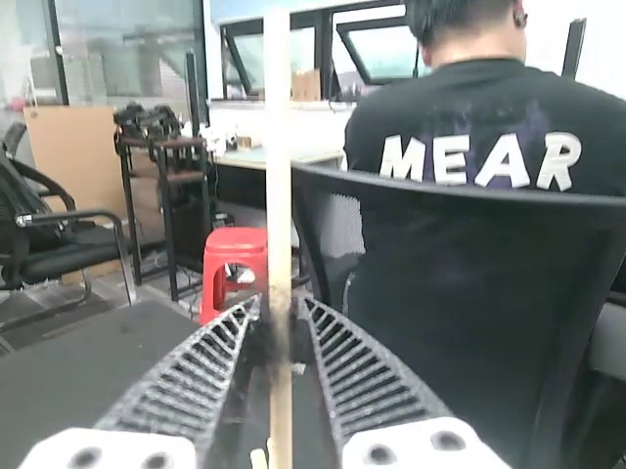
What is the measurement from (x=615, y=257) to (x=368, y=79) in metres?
1.755

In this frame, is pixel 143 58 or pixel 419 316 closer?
pixel 419 316

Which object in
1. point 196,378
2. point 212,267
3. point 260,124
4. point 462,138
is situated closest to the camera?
point 196,378

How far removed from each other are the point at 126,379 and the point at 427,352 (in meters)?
0.401

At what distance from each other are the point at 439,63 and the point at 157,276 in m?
1.590

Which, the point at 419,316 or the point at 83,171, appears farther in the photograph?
the point at 83,171

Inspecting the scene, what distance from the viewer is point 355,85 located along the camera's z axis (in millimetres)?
2128

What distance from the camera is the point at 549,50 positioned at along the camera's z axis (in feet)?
5.489

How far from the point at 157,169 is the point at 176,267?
1.513 ft

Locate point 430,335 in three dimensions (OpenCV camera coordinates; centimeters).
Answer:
(17.4, 15.2, 62.7)

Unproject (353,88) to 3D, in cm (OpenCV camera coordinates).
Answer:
(22.2, -67.1, 213.5)

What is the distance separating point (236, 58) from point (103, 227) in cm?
127.9

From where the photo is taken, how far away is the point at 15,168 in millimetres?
1390

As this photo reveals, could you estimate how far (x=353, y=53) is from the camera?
6.781ft

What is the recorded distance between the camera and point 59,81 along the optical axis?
2.140 m

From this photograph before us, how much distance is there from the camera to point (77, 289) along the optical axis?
1779 millimetres

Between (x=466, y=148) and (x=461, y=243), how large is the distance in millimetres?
123

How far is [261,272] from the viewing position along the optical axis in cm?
150.9

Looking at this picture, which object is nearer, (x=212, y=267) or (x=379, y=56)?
(x=212, y=267)

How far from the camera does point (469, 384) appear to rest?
629 millimetres

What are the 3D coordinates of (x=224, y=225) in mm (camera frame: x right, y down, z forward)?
(-346, -11, 1850)

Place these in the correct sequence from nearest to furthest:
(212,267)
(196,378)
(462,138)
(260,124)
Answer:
(196,378) → (462,138) → (212,267) → (260,124)

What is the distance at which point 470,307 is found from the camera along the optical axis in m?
0.579
